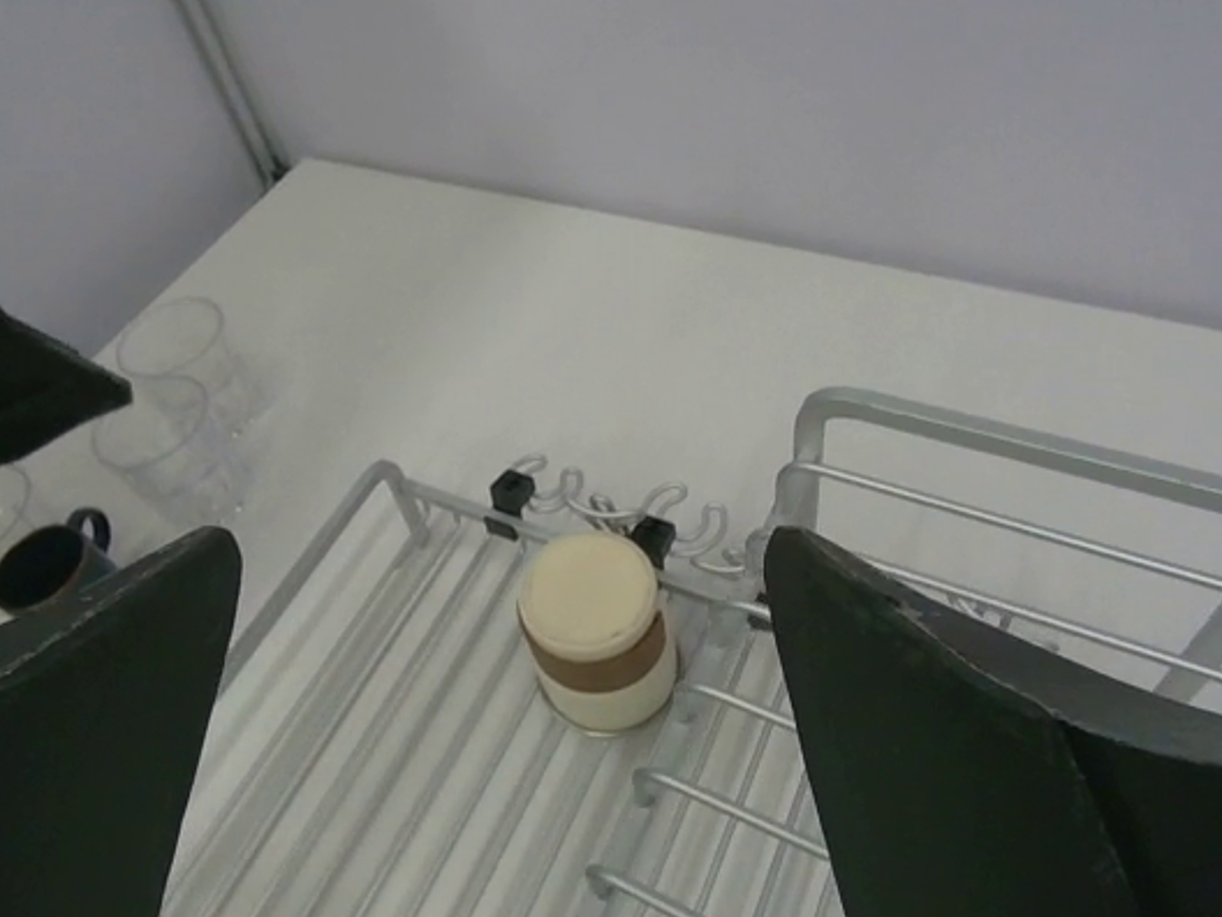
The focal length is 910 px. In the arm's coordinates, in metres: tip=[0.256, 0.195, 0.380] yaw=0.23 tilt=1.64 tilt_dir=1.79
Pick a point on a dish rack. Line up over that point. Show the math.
Dish rack: at (396, 813)
Where the gripper would land: below the image
Offset right in the image ≈ -0.134 m
Offset up in the image ≈ 0.099 m
Image right, in the arm's axes = (cos(yaw), sin(yaw)) = (cos(0.23), sin(0.23)) = (0.974, 0.228)
Image up, in the arm's axes = (-sin(yaw), cos(yaw)) = (-0.228, 0.974)
Move = offset right × image right + offset up × image up = -0.134 × (0.974, 0.228) + 0.099 × (-0.228, 0.974) = (-0.153, 0.066) m
New position = tip + move = (0.256, 0.195) + (-0.153, 0.066) = (0.103, 0.261) m
Distance to move = √((-0.153)² + 0.066²) = 0.167 m
Lined up before moving (within 0.02 m)? 0.167 ≥ 0.02, so no
